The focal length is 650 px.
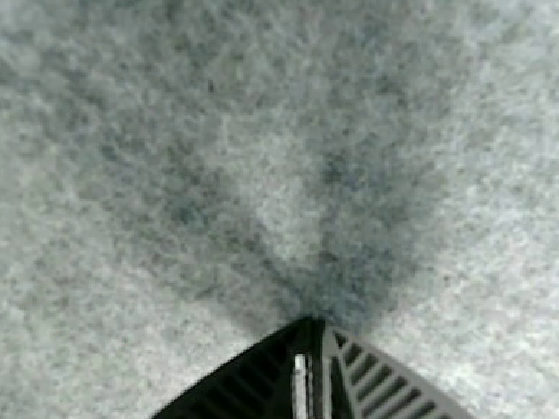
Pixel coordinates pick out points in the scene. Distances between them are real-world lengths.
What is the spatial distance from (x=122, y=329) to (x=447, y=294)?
7.2 centimetres

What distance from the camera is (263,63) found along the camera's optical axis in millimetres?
121

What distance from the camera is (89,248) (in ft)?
0.460

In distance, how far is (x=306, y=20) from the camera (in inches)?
4.59

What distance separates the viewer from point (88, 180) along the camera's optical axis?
5.27 inches

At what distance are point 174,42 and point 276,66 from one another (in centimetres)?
1.9

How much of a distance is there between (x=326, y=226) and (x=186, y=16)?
4.7 centimetres

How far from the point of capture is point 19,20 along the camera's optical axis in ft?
0.402

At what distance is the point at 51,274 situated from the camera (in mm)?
144

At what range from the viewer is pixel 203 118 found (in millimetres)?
126

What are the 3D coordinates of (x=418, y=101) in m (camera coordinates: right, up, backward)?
(0.026, 0.020, -0.120)

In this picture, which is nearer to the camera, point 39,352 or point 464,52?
point 464,52

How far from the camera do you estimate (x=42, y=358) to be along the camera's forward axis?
0.503 ft

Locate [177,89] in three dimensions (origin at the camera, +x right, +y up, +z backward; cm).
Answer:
(-1.9, 2.2, -12.5)

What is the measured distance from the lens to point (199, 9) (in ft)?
0.388

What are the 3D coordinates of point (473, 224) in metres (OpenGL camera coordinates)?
(0.039, -0.003, -0.128)

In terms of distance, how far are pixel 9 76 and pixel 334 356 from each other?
0.079 m

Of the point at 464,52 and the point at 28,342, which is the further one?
the point at 28,342

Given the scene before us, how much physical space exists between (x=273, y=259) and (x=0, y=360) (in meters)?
0.069
